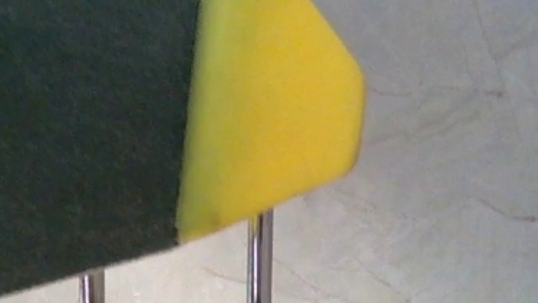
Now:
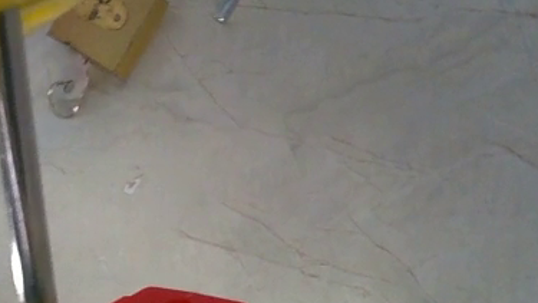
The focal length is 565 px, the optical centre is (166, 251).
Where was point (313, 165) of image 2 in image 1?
[323, 214]
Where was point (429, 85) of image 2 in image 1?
[418, 148]
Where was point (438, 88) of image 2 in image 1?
[425, 150]
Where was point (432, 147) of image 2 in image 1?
[422, 199]
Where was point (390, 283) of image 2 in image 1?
out of view
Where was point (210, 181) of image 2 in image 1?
[233, 226]
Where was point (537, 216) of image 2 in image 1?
[509, 256]
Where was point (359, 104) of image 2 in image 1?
[360, 162]
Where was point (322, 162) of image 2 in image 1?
[330, 211]
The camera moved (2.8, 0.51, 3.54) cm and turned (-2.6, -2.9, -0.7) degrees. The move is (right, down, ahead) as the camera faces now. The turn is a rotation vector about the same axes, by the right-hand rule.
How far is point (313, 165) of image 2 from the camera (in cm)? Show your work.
Match in image 1: (323, 214)
Lens distortion: small
Without the rotation = (323, 214) rotated by (2.6, 2.9, 0.7) degrees = (356, 190)
Disparity in x = 356 - 313 = 43 px
Pixels from centre = 356 - 166 = 190 px
Depth = (focal length * move right - pixels from centre * move ahead) / disparity = (565 * 2.8 - 190 * 3.54) / 43 = (1582 - 672.6) / 43 = 909.4 / 43 = 21.1 cm
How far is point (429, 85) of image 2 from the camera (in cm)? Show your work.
Match in image 1: (418, 148)
Lens distortion: small
Without the rotation = (418, 148) rotated by (2.6, 2.9, 0.7) degrees = (457, 122)
Disparity in y = 122 - 85 = 37 px
Pixels from centre = 122 - 251 = -129 px
Depth = (focal length * move down - pixels from centre * move ahead) / disparity = (565 * 0.51 - (-129) * 3.54) / 37 = (288.15 - (-456.66)) / 37 = 744.81 / 37 = 20.1 cm
